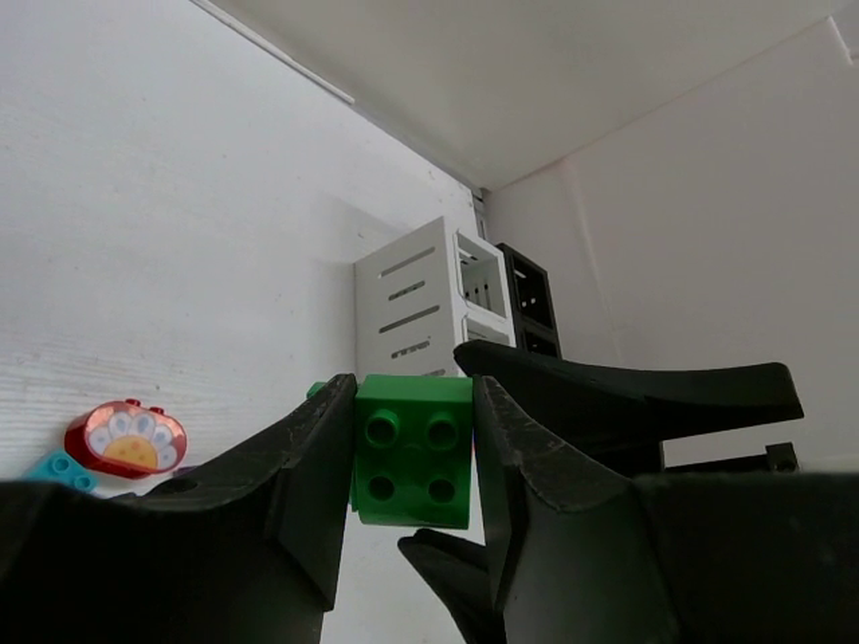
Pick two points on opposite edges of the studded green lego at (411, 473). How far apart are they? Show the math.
Physical size ≈ 4.1 cm
Edge pixels: (409, 526), (415, 376)
Size in the image = √((415 − 409)² + (526 − 376)²) = 150 px
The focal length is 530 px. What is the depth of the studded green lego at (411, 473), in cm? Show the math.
Depth = focal length × physical size ÷ size in the image = 530 × 4.1 ÷ 150 = 14.5 cm
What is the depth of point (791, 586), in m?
0.030
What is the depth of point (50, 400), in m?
0.322
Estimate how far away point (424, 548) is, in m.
0.138
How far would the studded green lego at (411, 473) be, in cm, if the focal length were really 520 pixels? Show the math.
Depth = focal length × physical size ÷ size in the image = 520 × 4.1 ÷ 150 = 14.2 cm
